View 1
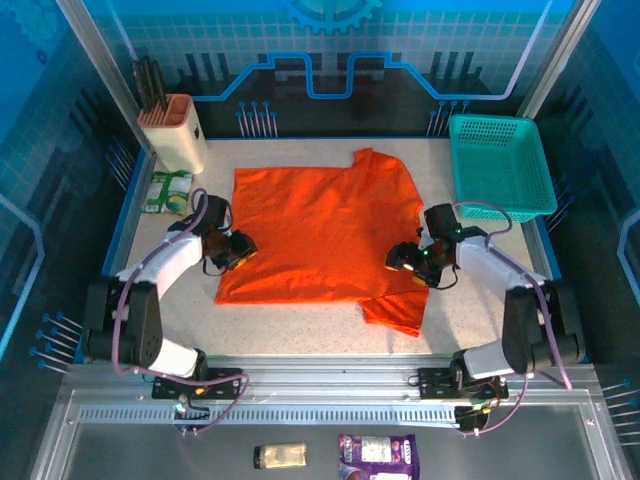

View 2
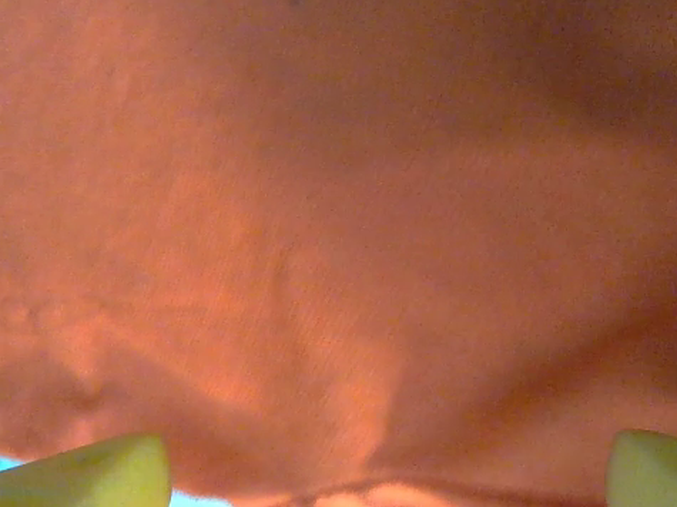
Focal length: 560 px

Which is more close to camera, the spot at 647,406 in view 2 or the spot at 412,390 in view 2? spot at 647,406 in view 2
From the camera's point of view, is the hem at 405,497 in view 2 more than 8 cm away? Yes.
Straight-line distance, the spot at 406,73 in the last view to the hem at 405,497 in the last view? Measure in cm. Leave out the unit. 11.9
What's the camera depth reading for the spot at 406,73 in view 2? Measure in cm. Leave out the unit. 11.4
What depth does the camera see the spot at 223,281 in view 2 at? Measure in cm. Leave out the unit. 16.7
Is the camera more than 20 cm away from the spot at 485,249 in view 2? No.
